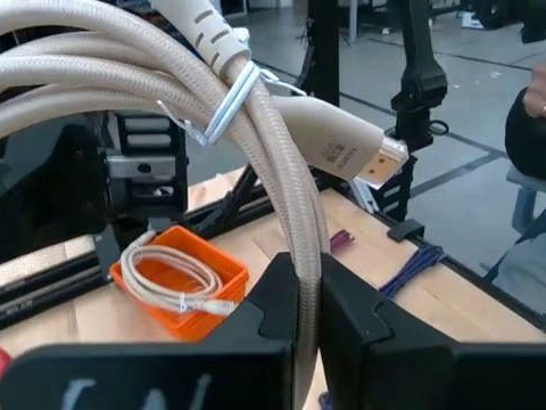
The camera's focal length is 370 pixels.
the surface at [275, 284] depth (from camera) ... 8.3 cm.
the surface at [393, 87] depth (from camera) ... 318.5 cm.
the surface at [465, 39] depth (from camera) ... 458.2 cm.
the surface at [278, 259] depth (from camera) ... 10.0 cm.
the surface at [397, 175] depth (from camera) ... 77.2 cm.
